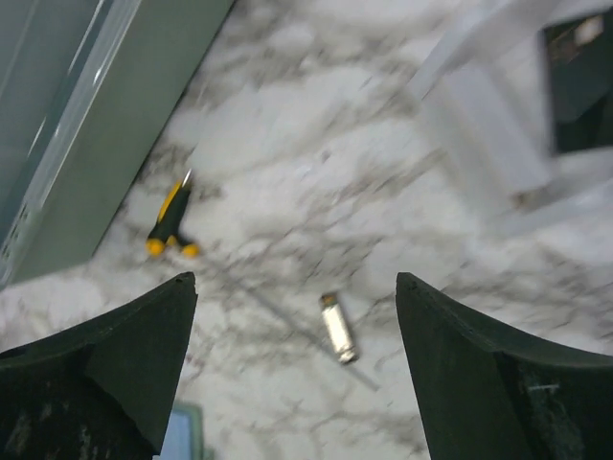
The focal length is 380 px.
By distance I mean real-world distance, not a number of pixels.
How far from the point at 560,14 is the point at 563,127?
As the crow flies, the point at 563,127 to the point at 560,14 is 2.9 inches.
Give me the depth of the point at 359,67.
From the lens, the point at 359,67 is about 11.7 inches away.
Estimate, in the real 3D scene, the distance from the point at 317,153 to the point at 359,67.
The distance separating the point at 317,153 and the point at 359,67 is roughly 3.0 inches.
whats closer to the camera the point at 560,14 or the point at 34,424
Weighing the point at 560,14 against the point at 34,424 for camera distance, the nearer is the point at 34,424.
How far does the point at 106,407 sit from the point at 34,424?
The 3D distance between the point at 34,424 and the point at 106,407 comes to 0.9 inches.
